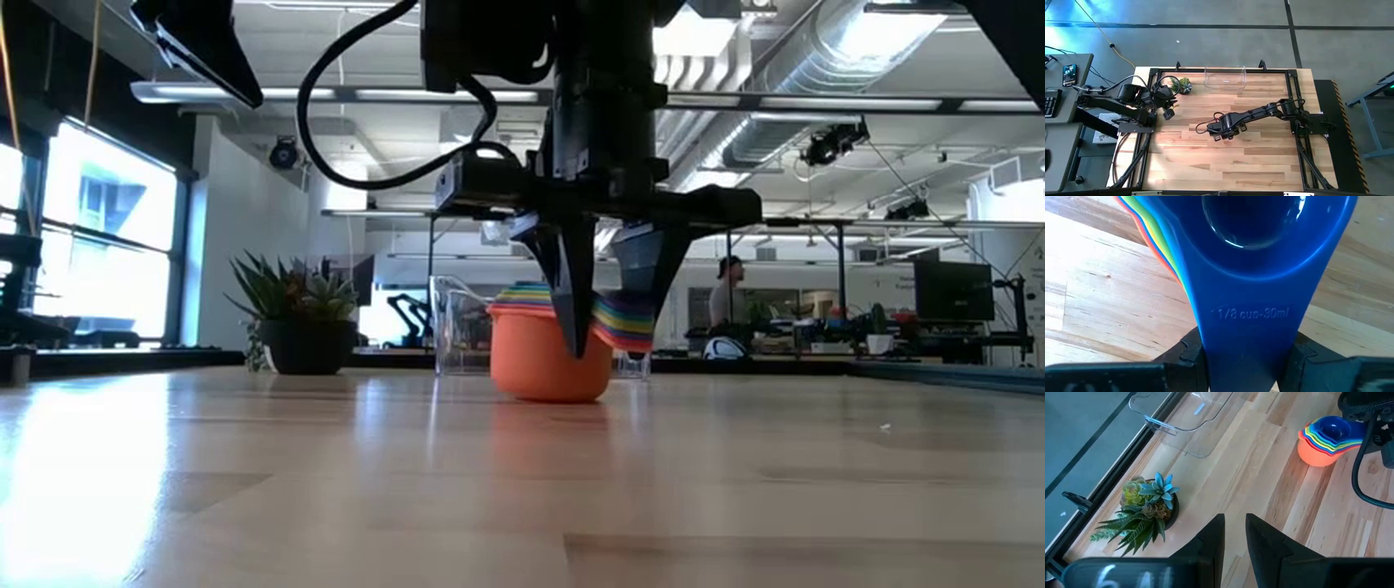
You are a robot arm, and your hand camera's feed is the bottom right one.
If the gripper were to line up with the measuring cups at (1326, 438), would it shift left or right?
right

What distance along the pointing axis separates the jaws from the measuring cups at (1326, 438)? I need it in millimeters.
214

